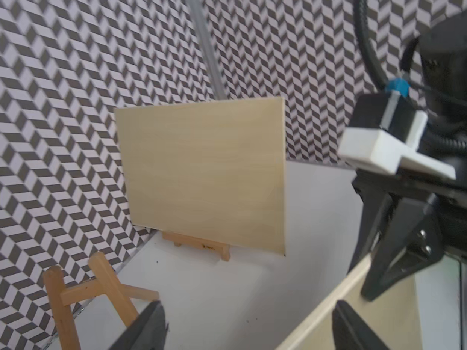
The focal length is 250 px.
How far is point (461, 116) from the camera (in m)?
0.203
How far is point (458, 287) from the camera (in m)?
0.408
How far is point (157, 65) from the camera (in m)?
0.707
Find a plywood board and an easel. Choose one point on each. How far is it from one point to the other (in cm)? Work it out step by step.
Plywood board: at (203, 153), depth ~ 46.5 cm
Easel: at (107, 285), depth ~ 32.6 cm
Offset in the image plane ~ 19.5 cm
Depth offset = 46.5 - 32.6 = 13.9 cm
Distance = sqrt(offset in the image plane**2 + depth offset**2) = sqrt(19.5**2 + 13.9**2) = 23.9 cm
